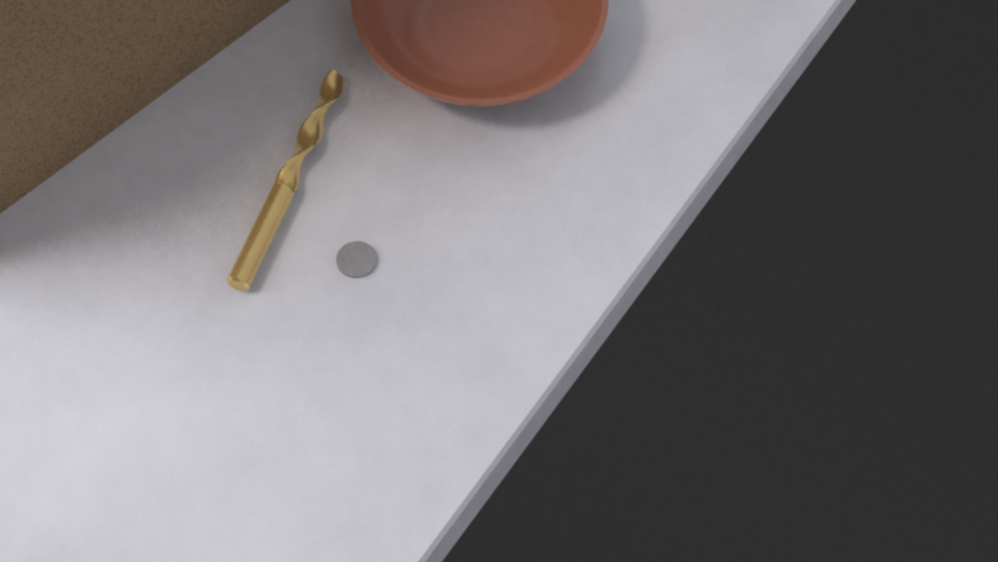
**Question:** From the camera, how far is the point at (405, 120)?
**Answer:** 97.0 cm.

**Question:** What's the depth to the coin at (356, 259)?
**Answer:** That's 93.2 cm.

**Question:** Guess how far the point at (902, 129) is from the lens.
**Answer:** The point at (902, 129) sits about 202.4 cm away.

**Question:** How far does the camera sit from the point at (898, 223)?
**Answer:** Its depth is about 197.4 cm.

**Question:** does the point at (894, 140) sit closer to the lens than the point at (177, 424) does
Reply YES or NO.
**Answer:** NO

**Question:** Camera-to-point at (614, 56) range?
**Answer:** About 98.9 cm.

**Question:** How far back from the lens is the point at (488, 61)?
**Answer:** Estimated at 98.2 cm.

